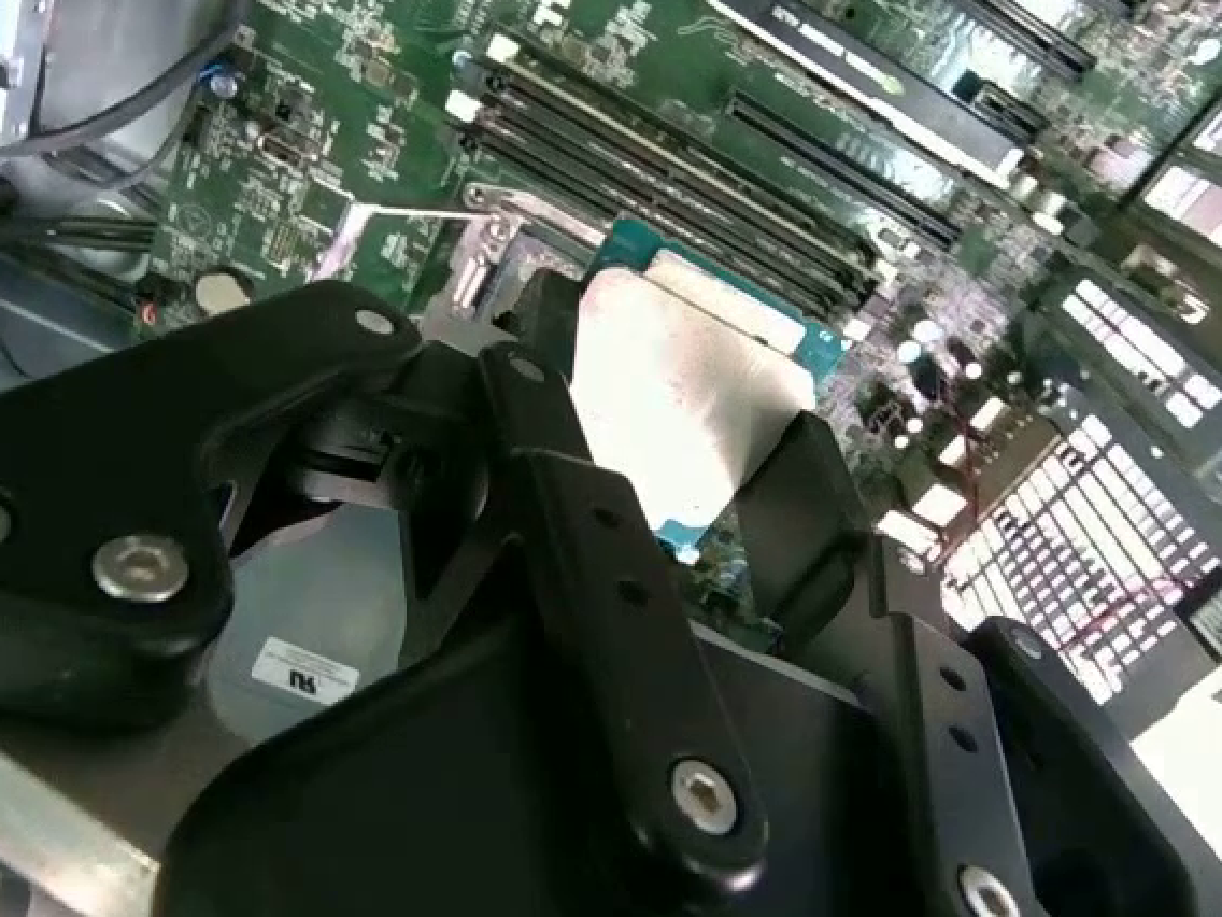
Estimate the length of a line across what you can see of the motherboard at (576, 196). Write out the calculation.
True size ≈ 32.8 cm
Endpoints: (168, 196), (1126, 196)
Size in pixels = 1126 − 168 = 958 px
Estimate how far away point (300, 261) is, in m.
0.308
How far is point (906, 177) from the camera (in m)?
0.282
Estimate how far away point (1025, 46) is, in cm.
25.8
